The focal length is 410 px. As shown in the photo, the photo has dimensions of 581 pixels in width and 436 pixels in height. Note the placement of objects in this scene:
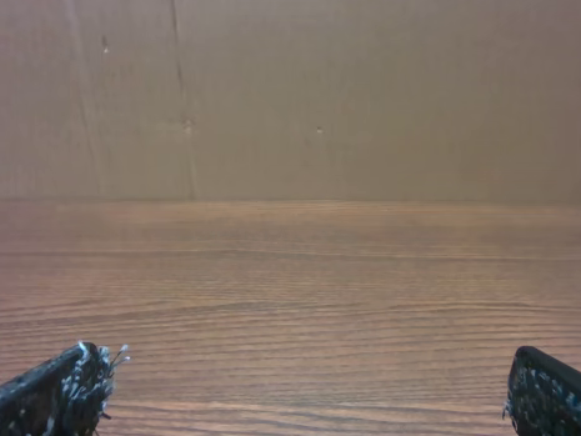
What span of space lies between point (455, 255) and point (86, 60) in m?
0.55

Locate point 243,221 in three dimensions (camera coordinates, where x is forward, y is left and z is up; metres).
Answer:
(0.575, 0.065, -0.005)

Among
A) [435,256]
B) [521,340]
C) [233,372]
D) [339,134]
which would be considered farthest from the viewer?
[339,134]

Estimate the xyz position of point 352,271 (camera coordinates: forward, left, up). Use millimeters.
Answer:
(457, -71, -61)

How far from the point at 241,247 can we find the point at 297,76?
24.9 cm

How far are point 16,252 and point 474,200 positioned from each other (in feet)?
2.09

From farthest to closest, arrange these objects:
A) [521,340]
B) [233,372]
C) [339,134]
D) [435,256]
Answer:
1. [339,134]
2. [435,256]
3. [521,340]
4. [233,372]

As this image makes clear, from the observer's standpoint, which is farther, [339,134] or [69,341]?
[339,134]

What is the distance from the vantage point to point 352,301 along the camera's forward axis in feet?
1.34

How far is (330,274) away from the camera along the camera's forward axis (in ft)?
1.49

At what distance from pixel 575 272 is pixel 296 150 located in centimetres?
39.2

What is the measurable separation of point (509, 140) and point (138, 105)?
545mm

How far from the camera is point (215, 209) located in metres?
0.62

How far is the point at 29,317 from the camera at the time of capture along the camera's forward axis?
1.309 feet

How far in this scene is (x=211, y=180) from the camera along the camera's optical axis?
0.64 m

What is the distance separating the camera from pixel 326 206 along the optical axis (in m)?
0.61

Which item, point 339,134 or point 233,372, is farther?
point 339,134

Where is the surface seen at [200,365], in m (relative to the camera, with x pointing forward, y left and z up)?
(0.339, 0.074, -0.122)

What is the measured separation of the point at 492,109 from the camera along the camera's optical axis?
56.3cm

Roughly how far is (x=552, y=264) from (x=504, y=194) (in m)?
0.19

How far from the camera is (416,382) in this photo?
313 mm

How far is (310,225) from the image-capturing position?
1.834 feet

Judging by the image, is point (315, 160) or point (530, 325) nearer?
point (530, 325)
